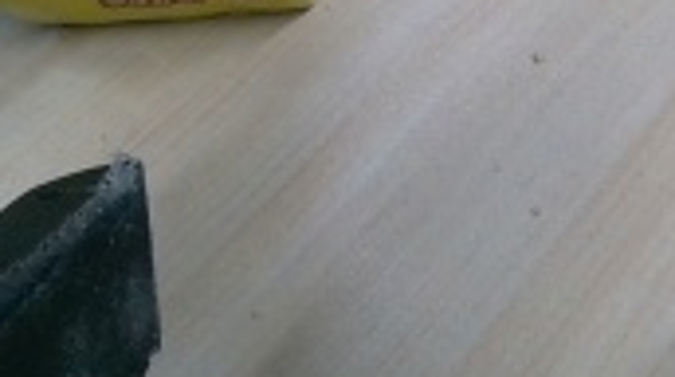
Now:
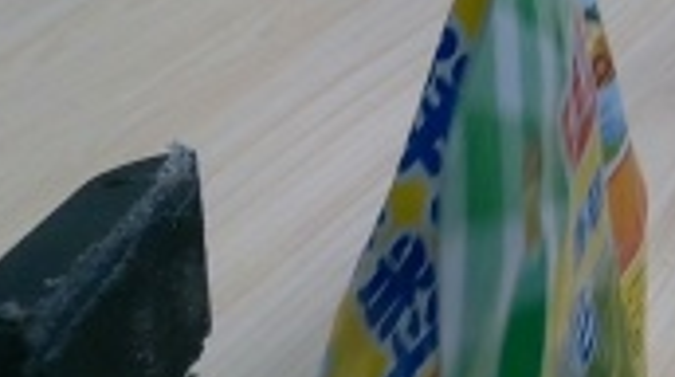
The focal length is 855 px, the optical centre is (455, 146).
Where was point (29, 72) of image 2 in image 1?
out of view
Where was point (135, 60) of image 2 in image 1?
out of view
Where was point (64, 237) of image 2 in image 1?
on the gripper
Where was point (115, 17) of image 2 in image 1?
out of view
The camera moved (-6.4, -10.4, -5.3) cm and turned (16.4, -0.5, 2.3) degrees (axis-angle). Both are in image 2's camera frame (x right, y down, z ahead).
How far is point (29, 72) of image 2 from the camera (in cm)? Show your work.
Match in image 1: out of view, so can't triangulate
Estimated depth: about 37.3 cm
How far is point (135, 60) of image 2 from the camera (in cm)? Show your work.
Match in image 1: out of view, so can't triangulate
Estimated depth: about 38.0 cm
